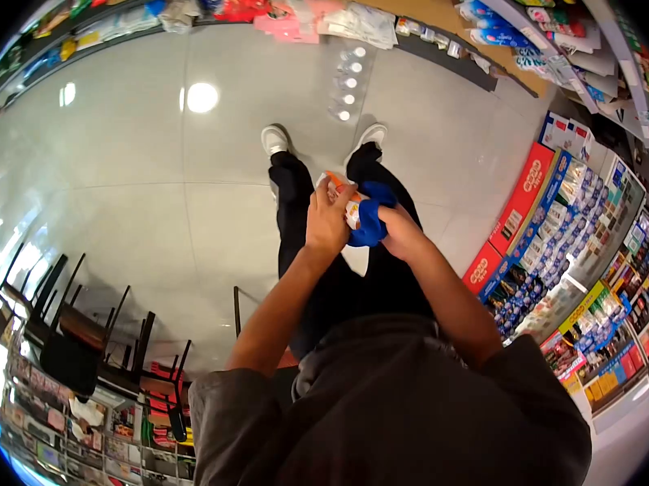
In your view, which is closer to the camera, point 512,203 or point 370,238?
point 370,238

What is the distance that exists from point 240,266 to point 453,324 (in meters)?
1.246

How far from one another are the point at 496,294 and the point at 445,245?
22.94 inches

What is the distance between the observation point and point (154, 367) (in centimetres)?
176.4

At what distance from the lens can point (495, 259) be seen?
153.3cm

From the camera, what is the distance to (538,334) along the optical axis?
154.3cm

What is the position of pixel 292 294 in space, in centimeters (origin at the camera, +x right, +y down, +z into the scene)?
(-4.9, 8.1, 38.3)

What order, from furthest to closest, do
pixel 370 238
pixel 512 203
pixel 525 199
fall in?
1. pixel 512 203
2. pixel 525 199
3. pixel 370 238

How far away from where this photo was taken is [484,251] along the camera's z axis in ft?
5.494

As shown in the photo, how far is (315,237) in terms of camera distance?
1.505ft

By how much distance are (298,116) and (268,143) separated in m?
0.218

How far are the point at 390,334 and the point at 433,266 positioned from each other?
0.142m

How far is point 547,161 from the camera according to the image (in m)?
1.109

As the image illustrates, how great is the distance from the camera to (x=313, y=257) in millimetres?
443

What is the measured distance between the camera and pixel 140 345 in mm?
1318

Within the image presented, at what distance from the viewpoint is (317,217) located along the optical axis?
46.7 centimetres

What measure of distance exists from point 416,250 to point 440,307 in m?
0.108

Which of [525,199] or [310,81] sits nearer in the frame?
[310,81]

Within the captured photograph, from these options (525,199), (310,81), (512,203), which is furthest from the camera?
(512,203)

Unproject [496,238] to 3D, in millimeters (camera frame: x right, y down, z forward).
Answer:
(1293, -47, 1544)

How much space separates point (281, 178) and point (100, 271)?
1591mm

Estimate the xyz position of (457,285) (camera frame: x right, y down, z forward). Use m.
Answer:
(0.222, 0.070, 0.370)
